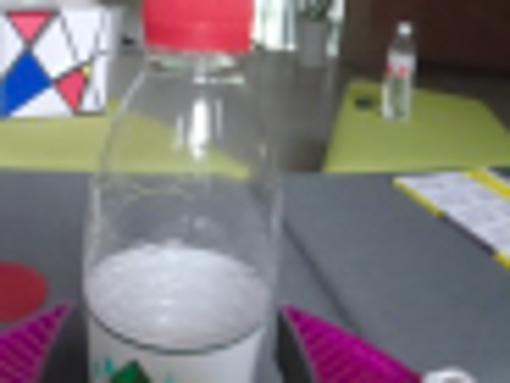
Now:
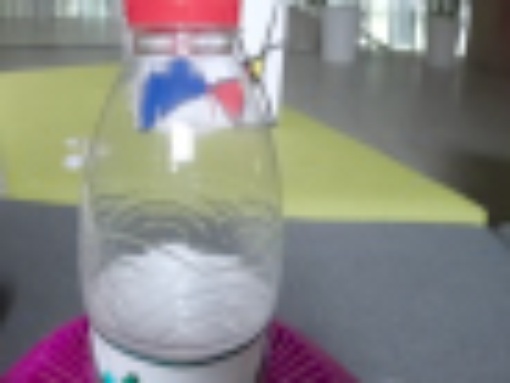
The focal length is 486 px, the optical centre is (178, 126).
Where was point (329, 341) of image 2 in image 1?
hidden
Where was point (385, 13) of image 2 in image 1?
[258, 16]
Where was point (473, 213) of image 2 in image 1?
[239, 169]
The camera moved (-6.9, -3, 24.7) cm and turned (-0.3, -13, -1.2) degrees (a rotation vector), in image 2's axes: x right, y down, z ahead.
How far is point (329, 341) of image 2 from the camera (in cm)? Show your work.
Match in image 1: hidden, so can't triangulate
Depth by eye: about 29.4 cm
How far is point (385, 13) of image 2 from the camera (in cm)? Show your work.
Match in image 1: (258, 16)
Lens distortion: too large to triangulate
Depth by eye: about 496.7 cm
